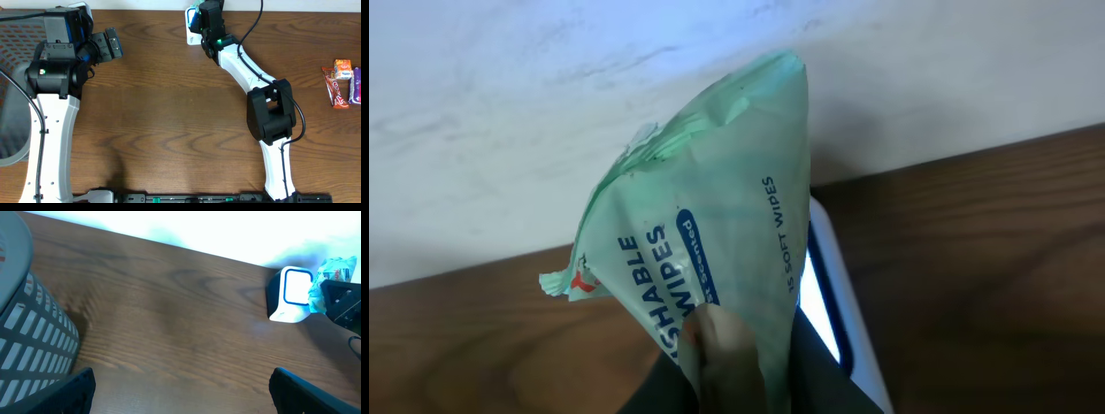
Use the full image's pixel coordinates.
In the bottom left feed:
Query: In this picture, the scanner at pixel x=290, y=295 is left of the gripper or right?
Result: right
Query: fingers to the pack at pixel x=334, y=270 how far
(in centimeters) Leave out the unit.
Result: 38.7
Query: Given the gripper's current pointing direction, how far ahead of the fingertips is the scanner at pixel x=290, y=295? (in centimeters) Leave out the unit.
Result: 33.3
